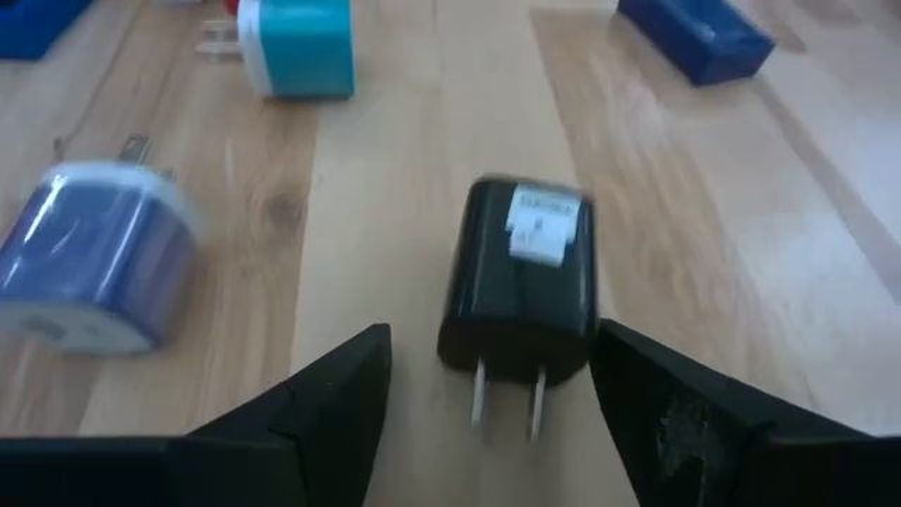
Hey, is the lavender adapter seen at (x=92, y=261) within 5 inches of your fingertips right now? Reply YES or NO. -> YES
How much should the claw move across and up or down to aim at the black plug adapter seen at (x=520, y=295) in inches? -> 0.1 inches right, 0.7 inches up
